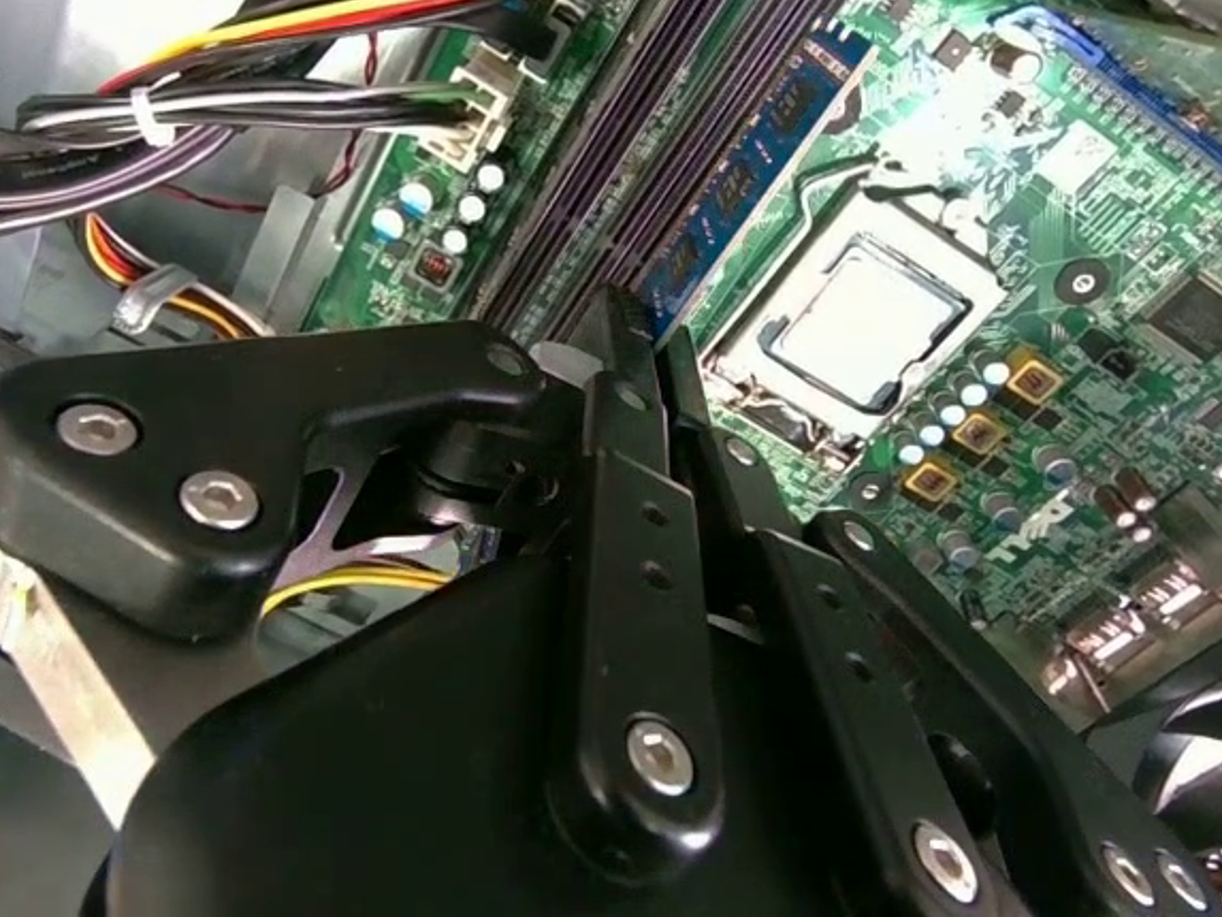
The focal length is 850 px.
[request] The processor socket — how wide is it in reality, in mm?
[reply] 55
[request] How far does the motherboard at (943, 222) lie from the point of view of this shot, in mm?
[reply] 192
